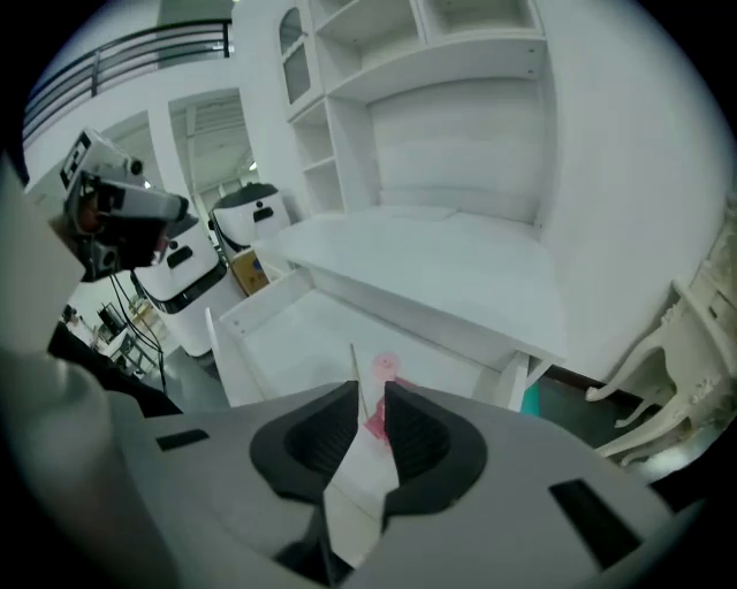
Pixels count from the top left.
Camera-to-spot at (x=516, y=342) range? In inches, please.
About 6.3 inches.

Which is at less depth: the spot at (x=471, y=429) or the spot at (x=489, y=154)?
The spot at (x=471, y=429).

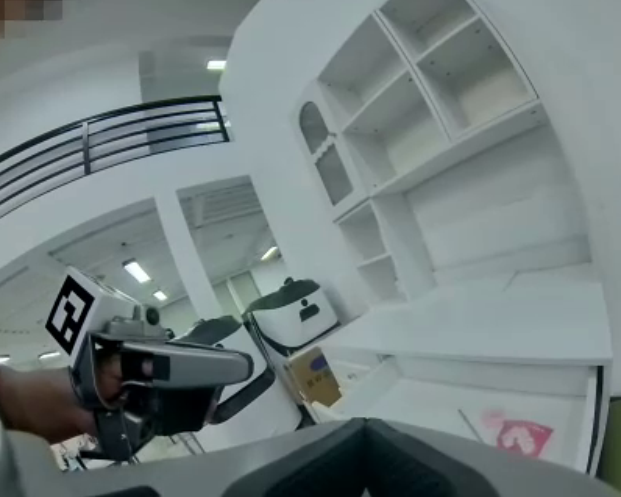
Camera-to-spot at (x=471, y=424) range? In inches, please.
About 12.7 inches.

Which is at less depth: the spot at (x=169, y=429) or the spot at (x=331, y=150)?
The spot at (x=169, y=429).

